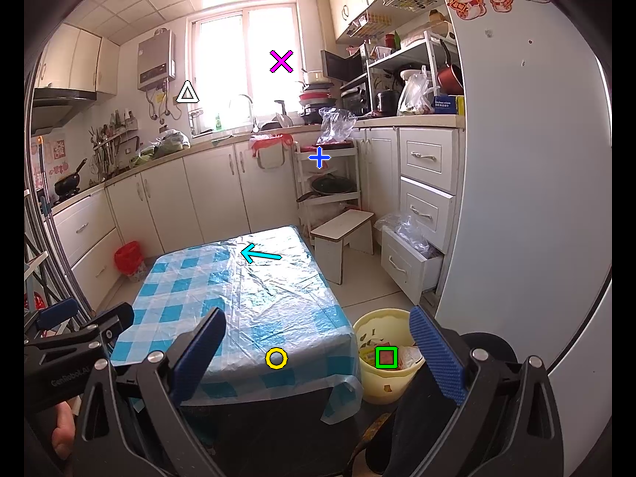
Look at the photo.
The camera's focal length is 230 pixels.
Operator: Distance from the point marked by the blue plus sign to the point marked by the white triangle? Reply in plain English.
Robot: Somewhere around 146.8 centimeters.
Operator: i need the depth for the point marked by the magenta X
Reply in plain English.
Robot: Approximately 151.1 centimeters.
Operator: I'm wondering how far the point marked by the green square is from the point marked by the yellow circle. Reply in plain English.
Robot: About 40.6 centimeters apart.
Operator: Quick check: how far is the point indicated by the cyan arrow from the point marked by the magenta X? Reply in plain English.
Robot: About 190.1 centimeters.
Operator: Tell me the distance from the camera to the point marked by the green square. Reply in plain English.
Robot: It's roughly 57.5 centimeters from the lens.
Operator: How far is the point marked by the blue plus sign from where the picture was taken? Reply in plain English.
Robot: That's 115.8 centimeters.
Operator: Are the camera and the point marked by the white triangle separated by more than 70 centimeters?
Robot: yes
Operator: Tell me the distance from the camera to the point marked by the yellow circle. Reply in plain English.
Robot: Roughly 30.4 centimeters from the viewpoint.
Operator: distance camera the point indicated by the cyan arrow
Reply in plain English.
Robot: The point indicated by the cyan arrow sits about 62.5 centimeters away.
